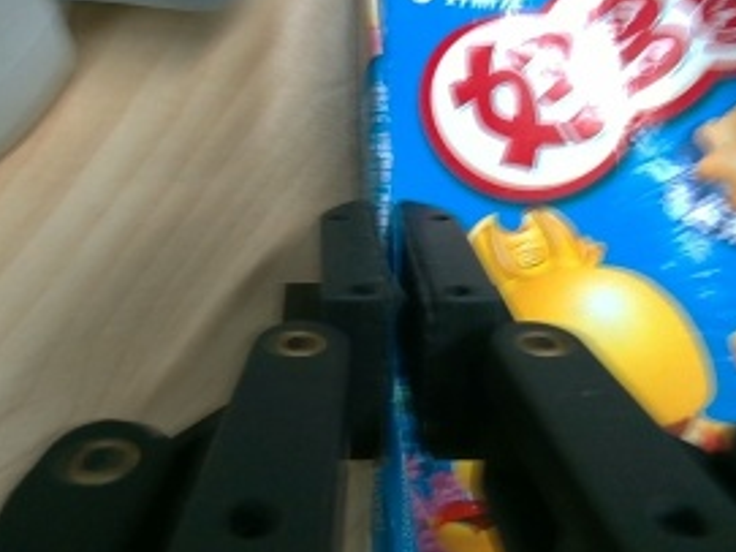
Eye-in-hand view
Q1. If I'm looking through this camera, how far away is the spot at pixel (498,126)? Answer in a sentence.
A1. That's 123 mm.

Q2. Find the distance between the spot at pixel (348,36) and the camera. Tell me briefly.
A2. 130 mm or so.

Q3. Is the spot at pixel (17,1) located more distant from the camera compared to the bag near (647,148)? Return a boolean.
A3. False

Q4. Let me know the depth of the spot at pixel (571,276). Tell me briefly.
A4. Approximately 115 mm.

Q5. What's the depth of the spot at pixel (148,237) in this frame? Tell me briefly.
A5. 114 mm, roughly.

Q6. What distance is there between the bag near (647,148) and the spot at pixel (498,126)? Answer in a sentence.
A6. The distance is about 32 mm.

